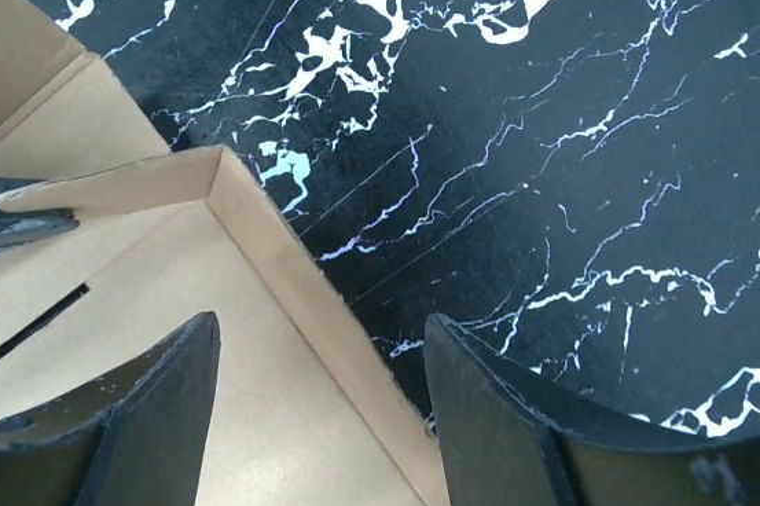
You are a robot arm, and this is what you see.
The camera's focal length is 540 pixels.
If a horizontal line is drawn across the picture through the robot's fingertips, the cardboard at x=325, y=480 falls below it.
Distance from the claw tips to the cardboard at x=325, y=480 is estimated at 96 mm.
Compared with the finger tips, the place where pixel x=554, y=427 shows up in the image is lower.
